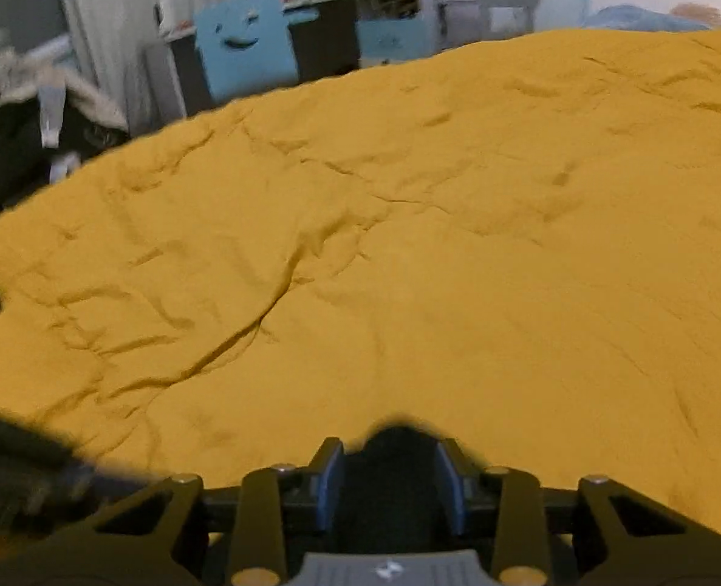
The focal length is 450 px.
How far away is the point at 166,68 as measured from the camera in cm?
189.6

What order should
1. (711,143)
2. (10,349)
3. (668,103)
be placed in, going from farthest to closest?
(668,103)
(711,143)
(10,349)

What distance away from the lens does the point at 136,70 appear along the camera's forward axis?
200.8 cm

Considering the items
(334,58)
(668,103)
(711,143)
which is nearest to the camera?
(711,143)

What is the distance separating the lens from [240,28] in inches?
64.14

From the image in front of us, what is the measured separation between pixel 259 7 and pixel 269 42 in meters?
0.175

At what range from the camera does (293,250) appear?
1.244ft

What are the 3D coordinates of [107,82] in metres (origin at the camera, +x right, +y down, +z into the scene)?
(-1.333, -1.134, 1.923)

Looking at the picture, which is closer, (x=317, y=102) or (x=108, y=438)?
(x=108, y=438)

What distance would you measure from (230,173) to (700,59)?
1005mm

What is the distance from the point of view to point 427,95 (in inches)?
25.51

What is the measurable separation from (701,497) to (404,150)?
0.464 m

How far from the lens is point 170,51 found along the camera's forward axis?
1.796 meters

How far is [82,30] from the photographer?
171.4cm

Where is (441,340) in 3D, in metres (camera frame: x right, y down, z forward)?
(0.051, 0.030, 0.281)

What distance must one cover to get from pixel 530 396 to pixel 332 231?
232 mm

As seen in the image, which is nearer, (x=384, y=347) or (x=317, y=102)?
(x=384, y=347)

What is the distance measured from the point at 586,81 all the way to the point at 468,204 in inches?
21.46

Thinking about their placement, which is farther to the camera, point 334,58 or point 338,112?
point 334,58

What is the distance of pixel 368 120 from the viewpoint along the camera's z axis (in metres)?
0.589

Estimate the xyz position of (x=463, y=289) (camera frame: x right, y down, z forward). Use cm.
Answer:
(7.3, -0.3, 31.9)

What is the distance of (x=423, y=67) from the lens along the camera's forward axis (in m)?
0.725

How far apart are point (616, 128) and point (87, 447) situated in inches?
28.88
